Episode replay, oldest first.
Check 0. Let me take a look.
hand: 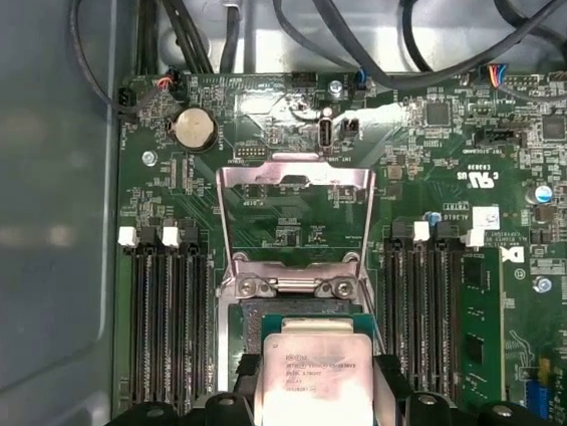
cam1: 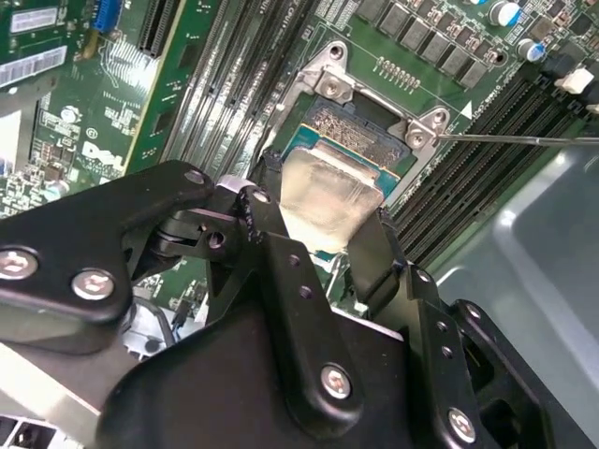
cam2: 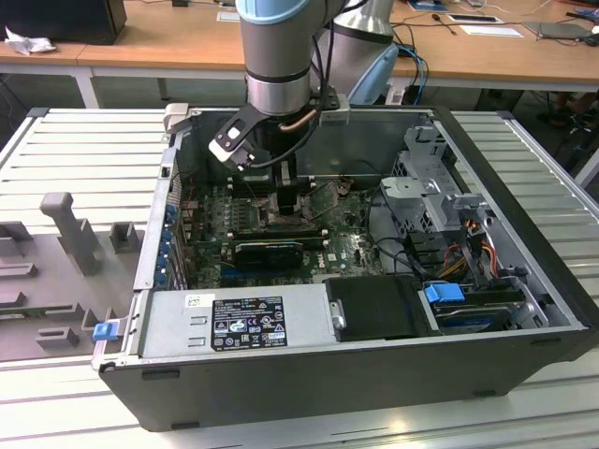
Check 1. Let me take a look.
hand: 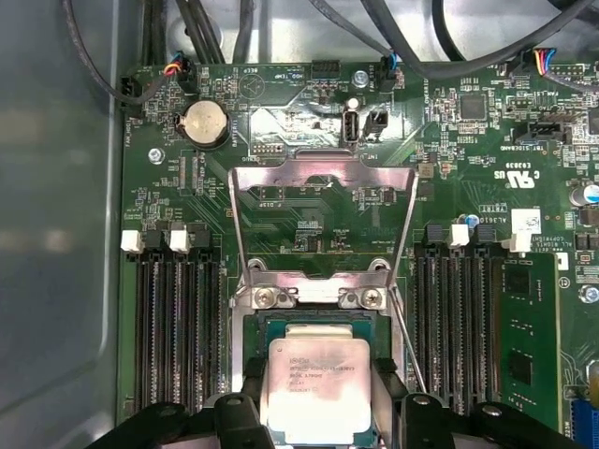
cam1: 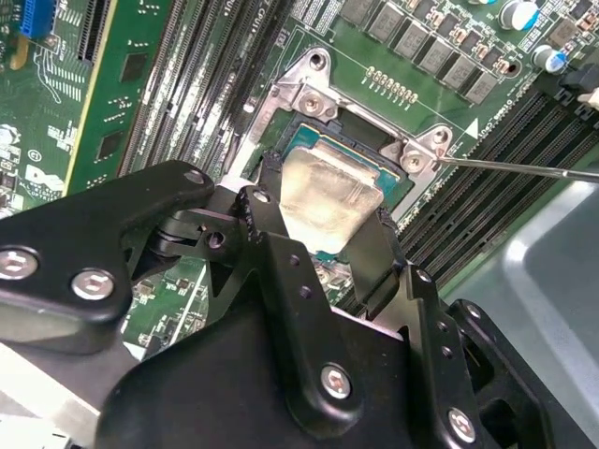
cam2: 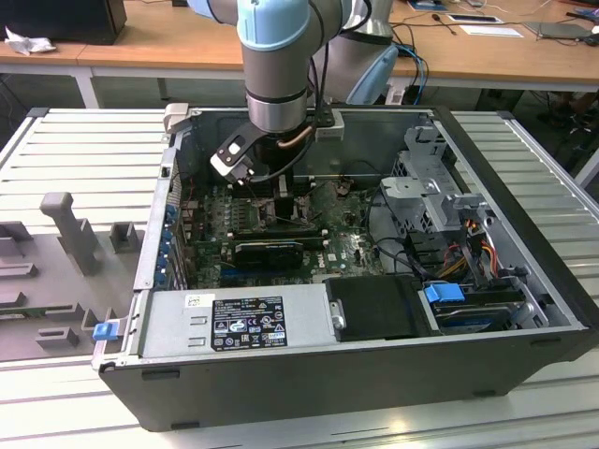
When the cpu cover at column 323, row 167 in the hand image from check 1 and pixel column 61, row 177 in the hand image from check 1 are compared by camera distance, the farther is the cpu cover at column 323, row 167 in the hand image from check 1.
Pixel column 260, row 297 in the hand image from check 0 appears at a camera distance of 0.192 m.
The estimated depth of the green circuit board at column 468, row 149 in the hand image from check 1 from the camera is 0.169 m.
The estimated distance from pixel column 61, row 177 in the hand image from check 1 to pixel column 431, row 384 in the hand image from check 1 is 0.171 m.
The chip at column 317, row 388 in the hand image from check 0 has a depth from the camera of 0.154 m.
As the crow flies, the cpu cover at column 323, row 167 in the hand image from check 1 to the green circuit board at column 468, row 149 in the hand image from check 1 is 0.067 m.
